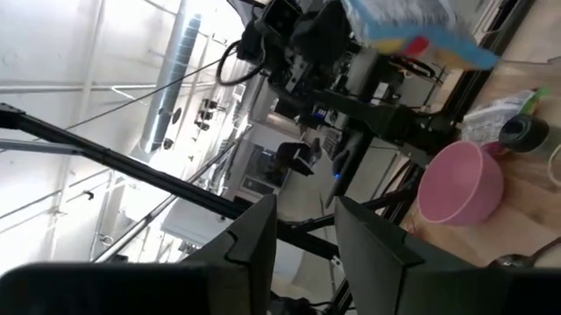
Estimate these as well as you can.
### Please tell me the depth of the point at 354,124 as seen from the camera. I need it in inches.
49.0 inches

### distance camera the point at 508,75
I need it in inches.
21.5 inches

### Which of the point at 139,79 and the point at 358,206 is the camera farther from?
the point at 139,79

